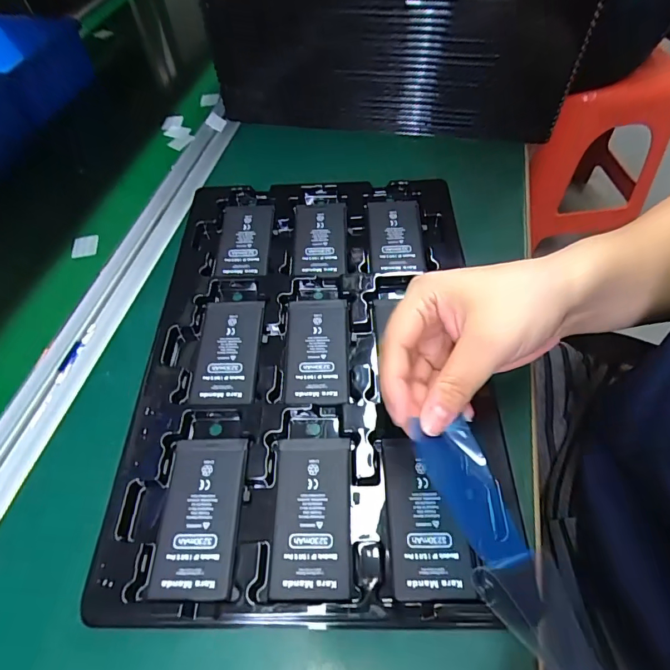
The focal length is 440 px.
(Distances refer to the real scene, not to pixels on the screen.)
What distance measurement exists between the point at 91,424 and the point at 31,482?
0.147ft

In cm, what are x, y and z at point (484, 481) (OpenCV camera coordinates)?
(8.5, 8.3, 25.1)

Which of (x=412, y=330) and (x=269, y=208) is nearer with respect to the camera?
(x=412, y=330)

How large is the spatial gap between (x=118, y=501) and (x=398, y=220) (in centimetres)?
28.9

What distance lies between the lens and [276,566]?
0.234m

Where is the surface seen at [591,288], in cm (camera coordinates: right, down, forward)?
(14.3, -2.6, 24.6)

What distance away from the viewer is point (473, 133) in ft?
1.441

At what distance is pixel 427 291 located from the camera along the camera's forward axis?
24.3 centimetres

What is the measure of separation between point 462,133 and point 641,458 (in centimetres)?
33.9

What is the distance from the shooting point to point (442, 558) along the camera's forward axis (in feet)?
0.760

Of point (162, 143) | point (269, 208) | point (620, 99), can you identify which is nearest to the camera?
point (269, 208)

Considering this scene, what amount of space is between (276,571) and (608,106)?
112.0cm

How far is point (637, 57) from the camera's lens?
0.881 meters

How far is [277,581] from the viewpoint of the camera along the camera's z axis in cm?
22.9

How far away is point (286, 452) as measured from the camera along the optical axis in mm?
269

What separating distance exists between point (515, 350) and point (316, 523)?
0.142m

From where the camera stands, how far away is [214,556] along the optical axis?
0.237 metres

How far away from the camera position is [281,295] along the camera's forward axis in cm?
33.0

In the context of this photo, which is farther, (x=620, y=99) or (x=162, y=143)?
(x=620, y=99)

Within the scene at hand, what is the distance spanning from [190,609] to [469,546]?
0.147 meters

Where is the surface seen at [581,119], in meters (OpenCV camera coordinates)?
(0.525, -0.460, 0.945)

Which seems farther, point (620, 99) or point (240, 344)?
point (620, 99)

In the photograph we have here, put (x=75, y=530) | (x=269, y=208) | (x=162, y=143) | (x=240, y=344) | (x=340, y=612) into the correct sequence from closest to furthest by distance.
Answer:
(x=340, y=612)
(x=75, y=530)
(x=240, y=344)
(x=269, y=208)
(x=162, y=143)
